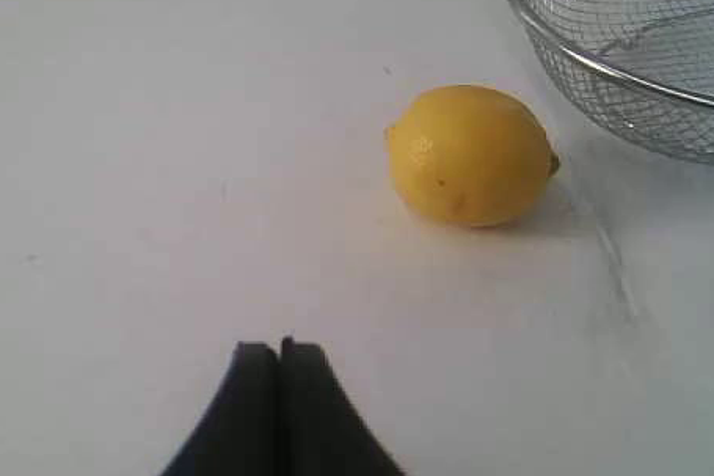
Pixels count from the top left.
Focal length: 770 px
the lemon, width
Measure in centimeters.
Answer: Roughly 6.3 cm
